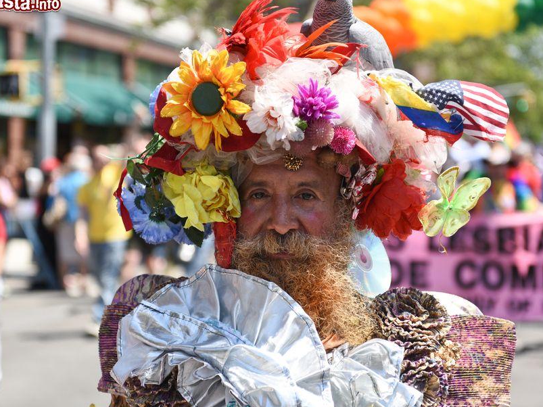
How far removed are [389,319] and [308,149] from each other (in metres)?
0.50

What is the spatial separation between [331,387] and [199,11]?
59.5 ft

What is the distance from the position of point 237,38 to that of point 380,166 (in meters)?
0.53

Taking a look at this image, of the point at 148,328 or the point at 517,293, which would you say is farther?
the point at 517,293

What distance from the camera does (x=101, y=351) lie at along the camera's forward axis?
2176 mm

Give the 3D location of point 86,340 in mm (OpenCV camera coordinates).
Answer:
(-1920, 1419, 8048)

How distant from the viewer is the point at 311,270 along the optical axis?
2052 millimetres

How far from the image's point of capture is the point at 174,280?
83.7 inches

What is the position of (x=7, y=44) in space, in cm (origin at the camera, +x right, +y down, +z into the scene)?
(-690, -414, 2026)

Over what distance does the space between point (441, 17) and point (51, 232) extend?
21.3 feet

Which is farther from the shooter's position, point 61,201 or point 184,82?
point 61,201

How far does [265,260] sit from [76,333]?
675 centimetres

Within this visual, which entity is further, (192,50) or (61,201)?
(61,201)

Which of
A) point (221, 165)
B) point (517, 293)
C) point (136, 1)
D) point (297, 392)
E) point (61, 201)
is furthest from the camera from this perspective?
point (136, 1)

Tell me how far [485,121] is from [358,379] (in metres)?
0.76

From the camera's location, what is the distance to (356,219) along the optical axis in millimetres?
2224

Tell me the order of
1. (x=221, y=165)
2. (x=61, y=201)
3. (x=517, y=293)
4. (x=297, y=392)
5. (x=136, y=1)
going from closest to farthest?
(x=297, y=392), (x=221, y=165), (x=517, y=293), (x=61, y=201), (x=136, y=1)

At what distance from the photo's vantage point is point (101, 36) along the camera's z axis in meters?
23.2

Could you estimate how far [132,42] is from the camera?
72.7 ft

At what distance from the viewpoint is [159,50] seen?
26.3 meters

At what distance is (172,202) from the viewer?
2110mm

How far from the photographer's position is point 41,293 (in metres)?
11.3

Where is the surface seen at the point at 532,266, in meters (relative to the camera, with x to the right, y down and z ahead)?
(2.68, 0.64, 8.05)
